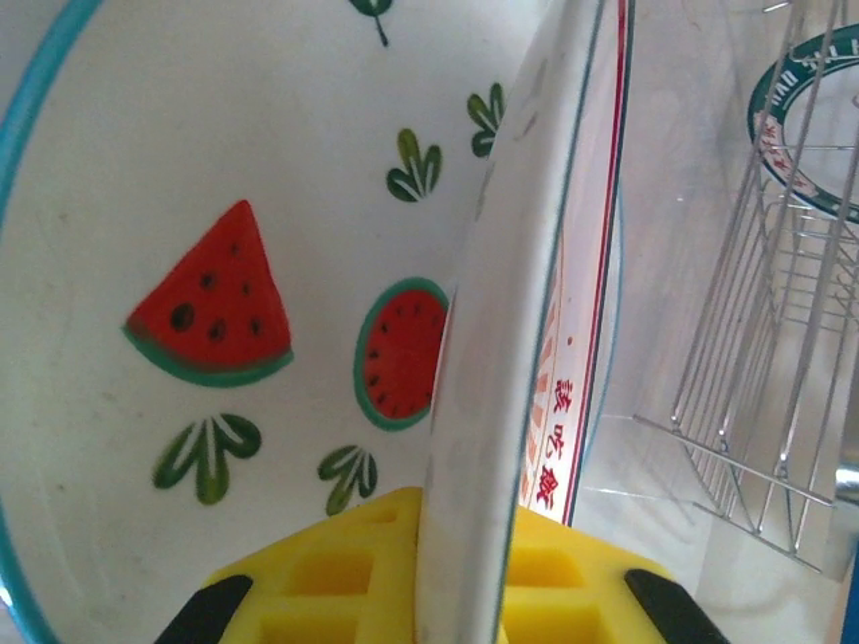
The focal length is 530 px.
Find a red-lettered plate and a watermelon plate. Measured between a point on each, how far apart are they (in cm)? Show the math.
Red-lettered plate: pixel (497, 336), depth: about 5.6 cm
Watermelon plate: pixel (201, 269), depth: about 9.9 cm
Gap in the image plane: about 5.1 cm
Depth gap = 9.9 - 5.6 = 4.3 cm
Total distance = sqrt(gap in the image plane^2 + depth gap^2) = sqrt(5.1^2 + 4.3^2) = 6.7 cm
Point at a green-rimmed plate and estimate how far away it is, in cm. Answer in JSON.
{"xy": [805, 134], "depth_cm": 34.7}
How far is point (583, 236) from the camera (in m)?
0.17
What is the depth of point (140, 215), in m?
0.09
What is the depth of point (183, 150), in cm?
9.7
